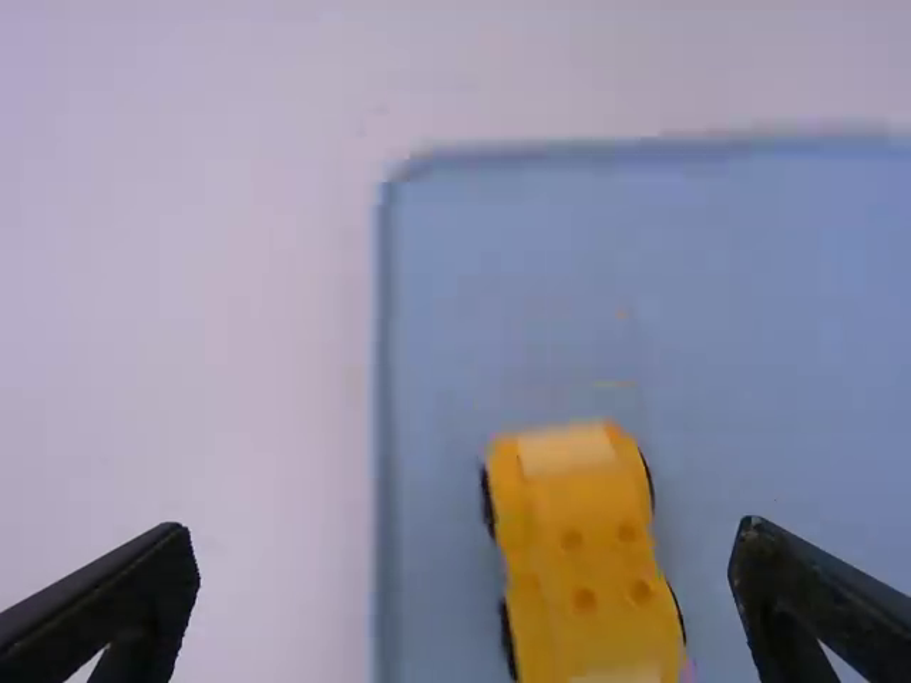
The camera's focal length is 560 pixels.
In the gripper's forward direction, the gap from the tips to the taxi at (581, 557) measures 51 millimeters.
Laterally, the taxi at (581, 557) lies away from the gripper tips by 36 millimeters to the right.
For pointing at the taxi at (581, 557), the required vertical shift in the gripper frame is down.
